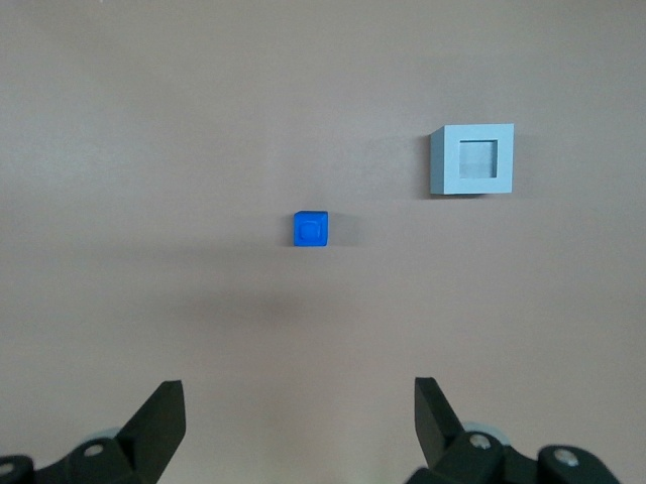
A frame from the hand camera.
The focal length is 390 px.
Query: Estimate how far from the lens the spot at pixel (x=330, y=394) is. In m, please.
Result: I'd say 0.642 m.
Query: What is the true 3D distance from the spot at pixel (x=352, y=404) to the spot at pixel (x=547, y=414)? In m, please.
Result: roughly 0.323 m
Query: distance from the spot at pixel (x=550, y=422) to the spot at pixel (x=403, y=460)? In m, please.
Result: Approximately 0.252 m.
Query: Check whether the distance from the camera to the spot at pixel (x=547, y=414) is below 0.32 m.
Result: no
Query: Work out how far the spot at pixel (x=305, y=372) is from the spot at pixel (x=425, y=149). In m, please.
Result: It's about 0.404 m.
Query: How far off is the spot at pixel (x=550, y=422) from whoever took this picture? In m, please.
Result: The spot at pixel (x=550, y=422) sits about 0.639 m away.
Query: The spot at pixel (x=425, y=149) closer than 0.9 m to the lens?
Result: yes
Query: How far back from the lens is the spot at pixel (x=305, y=372)? In m, please.
Result: Around 0.638 m.
